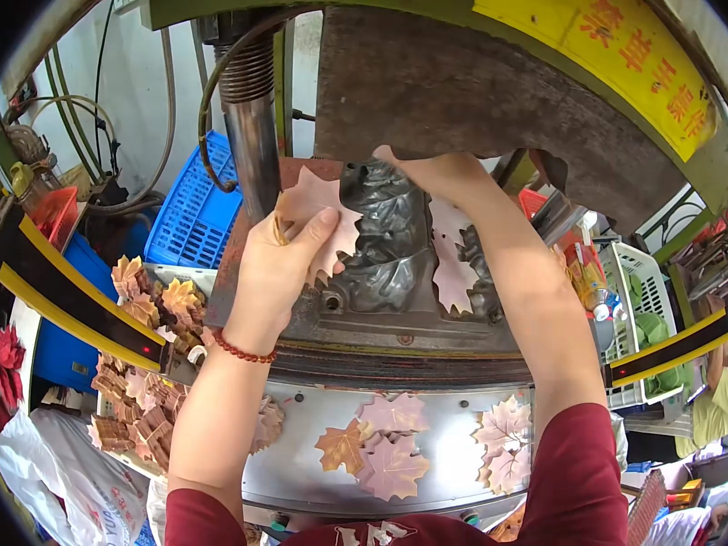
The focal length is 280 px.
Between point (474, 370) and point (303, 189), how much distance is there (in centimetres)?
31.7

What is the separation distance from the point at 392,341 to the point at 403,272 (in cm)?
8.4

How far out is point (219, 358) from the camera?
0.190 metres

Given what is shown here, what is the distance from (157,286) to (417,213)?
0.601 m

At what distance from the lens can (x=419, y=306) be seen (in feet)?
0.840

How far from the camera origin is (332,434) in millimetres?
344

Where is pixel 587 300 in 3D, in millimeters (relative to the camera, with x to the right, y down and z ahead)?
(445, 53, 425)

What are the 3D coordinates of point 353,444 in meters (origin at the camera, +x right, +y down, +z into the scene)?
(-0.018, 0.241, 0.340)

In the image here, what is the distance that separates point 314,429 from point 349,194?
31.9cm

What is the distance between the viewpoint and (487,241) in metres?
0.229

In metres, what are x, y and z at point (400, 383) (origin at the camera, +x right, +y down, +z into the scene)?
(0.047, 0.147, 0.350)

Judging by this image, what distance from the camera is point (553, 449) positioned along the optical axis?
15.5 cm

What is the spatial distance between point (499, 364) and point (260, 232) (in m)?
0.350

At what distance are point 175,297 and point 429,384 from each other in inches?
21.63

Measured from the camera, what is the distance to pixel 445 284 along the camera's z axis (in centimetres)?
27.2

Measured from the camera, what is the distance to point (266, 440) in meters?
0.286

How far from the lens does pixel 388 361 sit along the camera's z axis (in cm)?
34.7

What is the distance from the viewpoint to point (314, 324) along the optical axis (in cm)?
30.9
